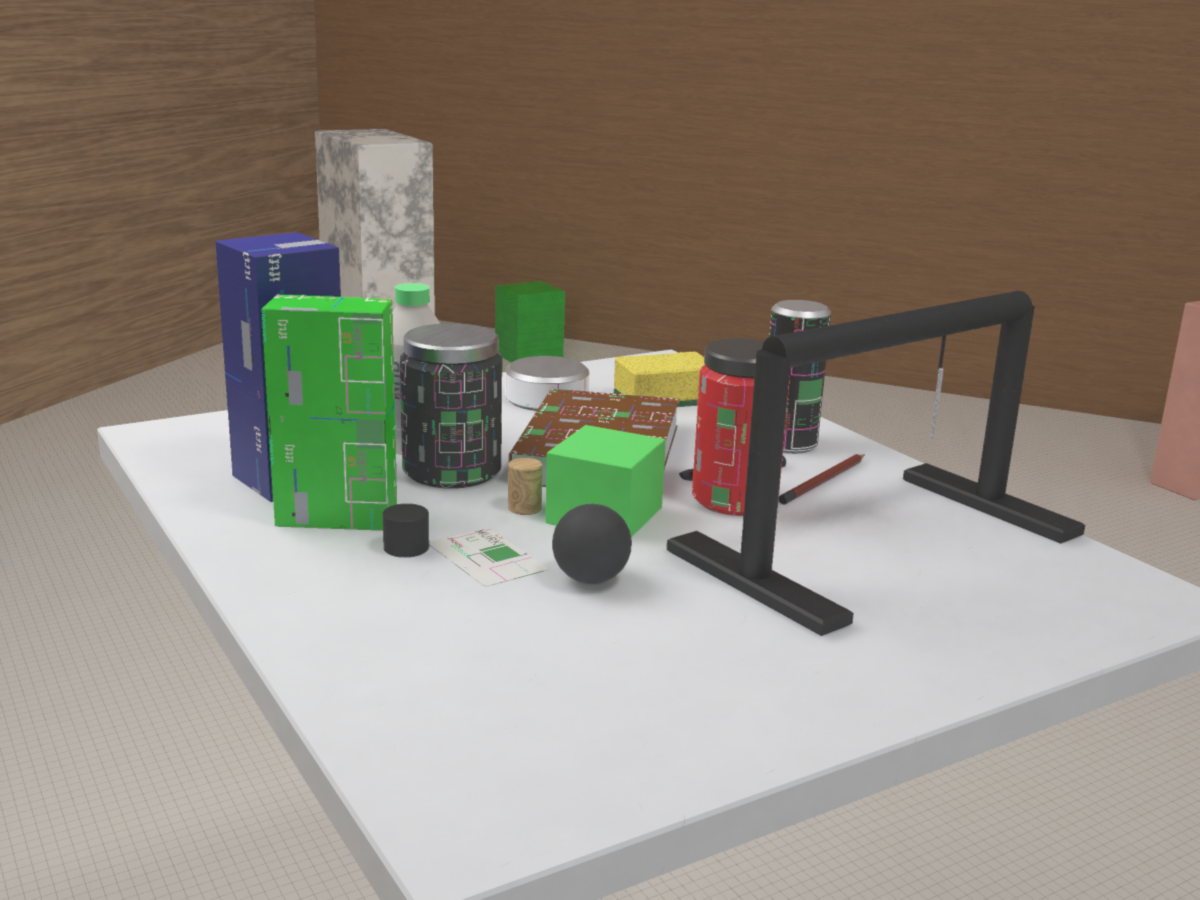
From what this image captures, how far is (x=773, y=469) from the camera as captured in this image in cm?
86.5

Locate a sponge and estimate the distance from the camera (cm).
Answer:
(660, 376), 126.5 cm

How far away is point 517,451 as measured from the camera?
1070 mm

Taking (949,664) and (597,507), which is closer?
(949,664)

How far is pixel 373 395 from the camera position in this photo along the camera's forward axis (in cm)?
93.9

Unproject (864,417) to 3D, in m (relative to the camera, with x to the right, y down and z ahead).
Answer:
(0.803, -0.099, 3.857)

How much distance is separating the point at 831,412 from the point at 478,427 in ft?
9.711

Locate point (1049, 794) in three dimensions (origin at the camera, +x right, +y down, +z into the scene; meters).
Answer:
(0.733, 0.562, 2.072)

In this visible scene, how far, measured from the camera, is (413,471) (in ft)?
3.486

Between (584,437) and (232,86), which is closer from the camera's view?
(584,437)

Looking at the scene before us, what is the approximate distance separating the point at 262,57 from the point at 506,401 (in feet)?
11.400

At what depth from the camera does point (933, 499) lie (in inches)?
42.36

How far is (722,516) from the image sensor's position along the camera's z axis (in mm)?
1026

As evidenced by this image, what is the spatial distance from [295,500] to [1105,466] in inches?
119.54

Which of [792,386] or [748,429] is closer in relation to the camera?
[748,429]

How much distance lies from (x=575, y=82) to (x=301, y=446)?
354.0 centimetres

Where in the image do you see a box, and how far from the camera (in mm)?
(330, 410), 943 mm

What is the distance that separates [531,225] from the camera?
4.496m

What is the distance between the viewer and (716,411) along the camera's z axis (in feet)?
3.281
